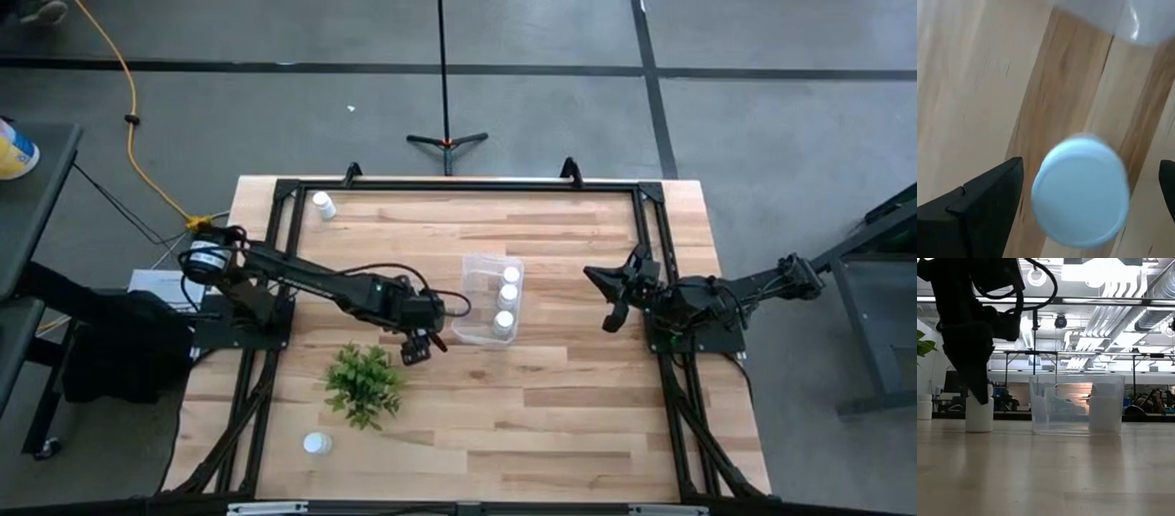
Input: Depth reading at the upright pill bottle at 1081,190 (inches)?
Output: 3 inches
